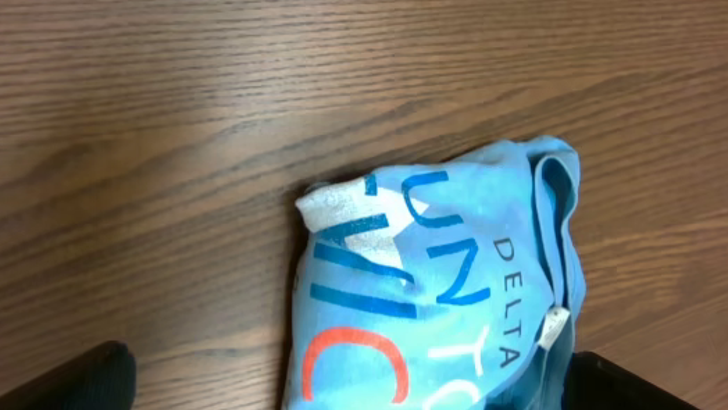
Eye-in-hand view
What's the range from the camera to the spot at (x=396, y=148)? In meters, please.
0.276 m.
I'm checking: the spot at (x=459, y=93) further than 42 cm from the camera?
No.
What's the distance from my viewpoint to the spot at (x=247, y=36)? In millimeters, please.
235 mm.
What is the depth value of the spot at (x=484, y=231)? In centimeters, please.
24.4 cm.
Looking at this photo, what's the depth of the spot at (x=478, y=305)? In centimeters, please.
23.2 cm.
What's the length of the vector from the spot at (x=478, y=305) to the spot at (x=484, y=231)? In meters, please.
0.039 m.
